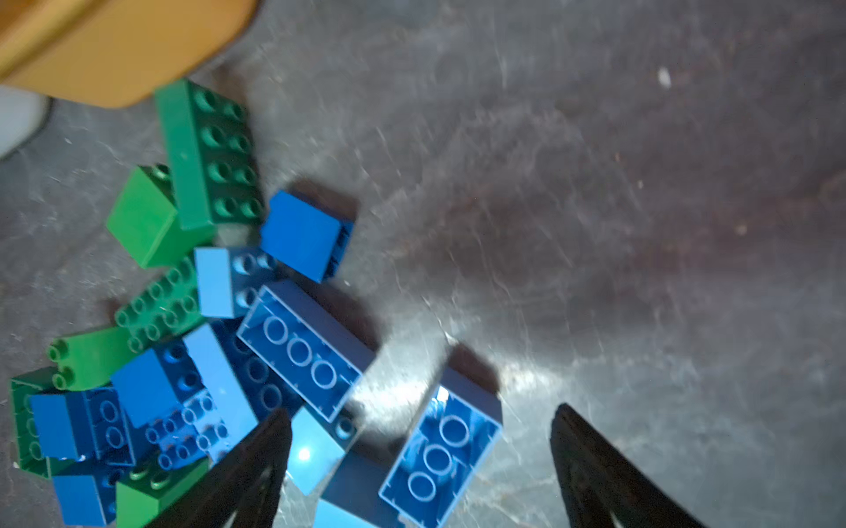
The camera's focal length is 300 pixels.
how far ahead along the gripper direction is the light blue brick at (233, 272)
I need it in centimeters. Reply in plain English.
To be level with the light blue brick at (233, 272), the gripper must still advance 6.6 cm.

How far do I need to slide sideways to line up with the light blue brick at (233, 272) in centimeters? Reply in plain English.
Centering the tool tip on the light blue brick at (233, 272) calls for a sideways translation of 8.8 cm left.

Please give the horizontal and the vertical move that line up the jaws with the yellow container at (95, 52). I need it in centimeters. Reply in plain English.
Before approaching the yellow container, the arm must first move 13.9 cm left and 10.4 cm up.

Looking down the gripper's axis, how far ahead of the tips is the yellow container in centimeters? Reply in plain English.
The approach depth from the fingertips to the yellow container is about 9.3 cm.

